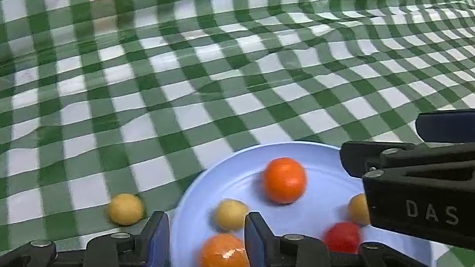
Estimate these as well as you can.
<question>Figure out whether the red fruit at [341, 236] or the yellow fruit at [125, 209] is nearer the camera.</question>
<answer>The red fruit.</answer>
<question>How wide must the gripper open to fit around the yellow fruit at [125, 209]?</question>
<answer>Roughly 0.032 meters.</answer>
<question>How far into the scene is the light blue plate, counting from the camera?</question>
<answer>Roughly 0.282 meters.</answer>
